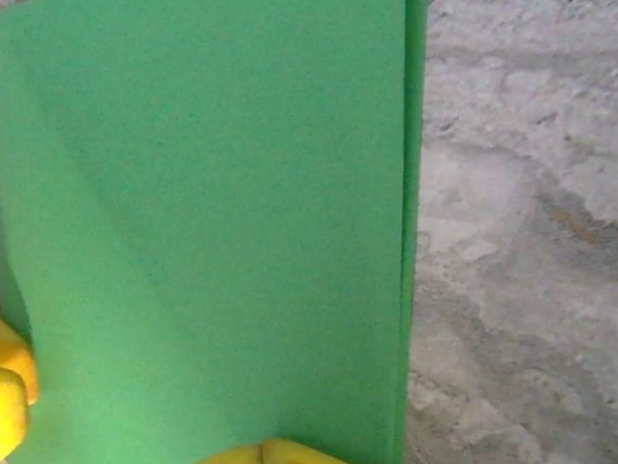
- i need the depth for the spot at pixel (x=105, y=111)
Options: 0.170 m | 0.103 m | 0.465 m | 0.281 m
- 0.103 m
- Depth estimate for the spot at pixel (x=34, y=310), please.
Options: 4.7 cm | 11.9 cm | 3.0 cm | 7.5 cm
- 11.9 cm
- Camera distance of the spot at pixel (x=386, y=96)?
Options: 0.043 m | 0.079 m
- 0.079 m
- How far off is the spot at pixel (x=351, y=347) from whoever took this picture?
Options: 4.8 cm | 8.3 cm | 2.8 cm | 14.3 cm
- 8.3 cm
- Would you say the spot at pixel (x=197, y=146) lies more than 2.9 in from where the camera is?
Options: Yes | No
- Yes
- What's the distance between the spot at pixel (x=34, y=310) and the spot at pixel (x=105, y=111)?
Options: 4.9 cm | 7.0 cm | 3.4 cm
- 4.9 cm
